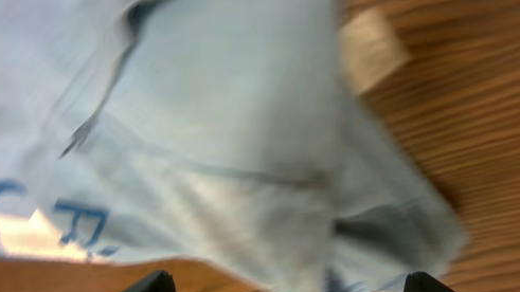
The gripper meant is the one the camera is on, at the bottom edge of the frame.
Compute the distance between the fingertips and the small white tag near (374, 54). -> roughly 9.9 centimetres
